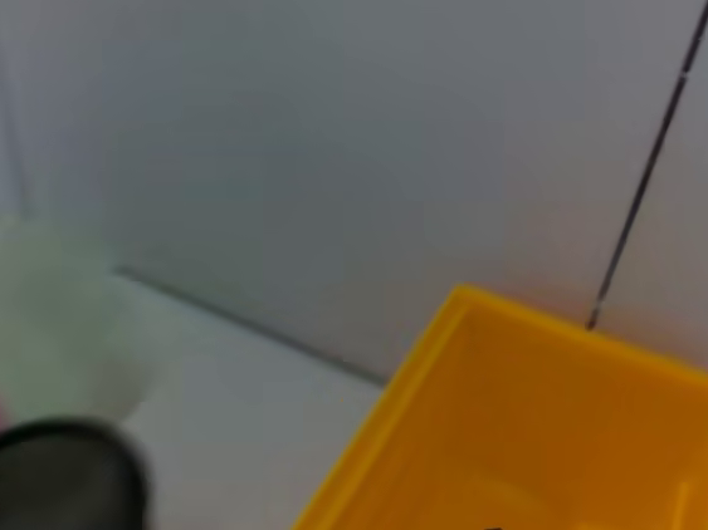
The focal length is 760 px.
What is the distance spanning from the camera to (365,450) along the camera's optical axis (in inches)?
12.00

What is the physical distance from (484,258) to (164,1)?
215 millimetres

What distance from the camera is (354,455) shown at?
30.2 cm

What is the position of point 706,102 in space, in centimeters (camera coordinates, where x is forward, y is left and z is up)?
(31.7, -14.5, 6.7)

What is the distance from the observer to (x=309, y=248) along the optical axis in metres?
0.455

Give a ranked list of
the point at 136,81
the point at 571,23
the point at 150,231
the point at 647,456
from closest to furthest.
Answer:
the point at 571,23, the point at 647,456, the point at 136,81, the point at 150,231

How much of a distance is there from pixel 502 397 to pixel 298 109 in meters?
0.185

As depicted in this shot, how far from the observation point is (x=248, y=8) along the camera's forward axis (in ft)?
1.234

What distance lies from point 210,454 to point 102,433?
12.9 centimetres

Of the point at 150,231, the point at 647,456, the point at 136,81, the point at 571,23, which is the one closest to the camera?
the point at 571,23

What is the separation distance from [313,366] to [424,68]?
213 mm

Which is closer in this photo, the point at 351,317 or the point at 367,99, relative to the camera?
the point at 367,99

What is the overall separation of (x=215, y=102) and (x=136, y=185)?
10.3 cm

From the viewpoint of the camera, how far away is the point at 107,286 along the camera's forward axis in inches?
18.57

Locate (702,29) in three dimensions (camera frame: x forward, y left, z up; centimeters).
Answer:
(30.4, -13.8, 9.3)

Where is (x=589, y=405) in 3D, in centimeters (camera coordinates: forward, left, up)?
(37.6, -11.5, -6.9)

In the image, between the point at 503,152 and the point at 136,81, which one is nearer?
the point at 503,152

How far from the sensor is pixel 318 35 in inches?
14.60

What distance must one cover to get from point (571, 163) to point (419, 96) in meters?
0.079

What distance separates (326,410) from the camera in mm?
463

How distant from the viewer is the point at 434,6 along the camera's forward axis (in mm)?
344

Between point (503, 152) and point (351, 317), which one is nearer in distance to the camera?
point (503, 152)

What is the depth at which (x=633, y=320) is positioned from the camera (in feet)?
1.271
